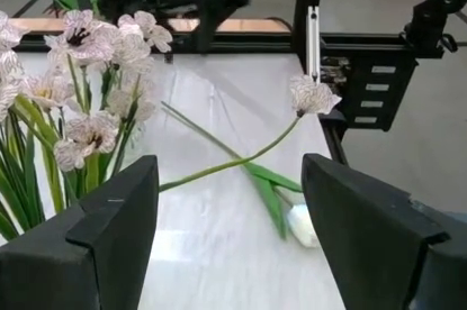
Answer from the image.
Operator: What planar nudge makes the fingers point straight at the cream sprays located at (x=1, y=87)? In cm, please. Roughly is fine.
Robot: Left 10 centimeters and up 1 centimeter.
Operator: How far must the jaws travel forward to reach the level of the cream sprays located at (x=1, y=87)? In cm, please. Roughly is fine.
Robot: 6 centimeters.
